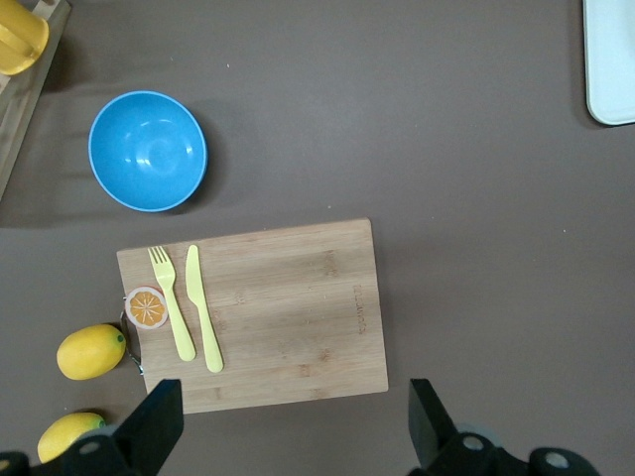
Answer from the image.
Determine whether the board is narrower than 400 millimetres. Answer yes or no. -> yes
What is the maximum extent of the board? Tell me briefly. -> The object referred to as the board is roughly 343 millimetres long.
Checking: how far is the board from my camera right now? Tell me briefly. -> The distance between the lens and the board is 508 millimetres.
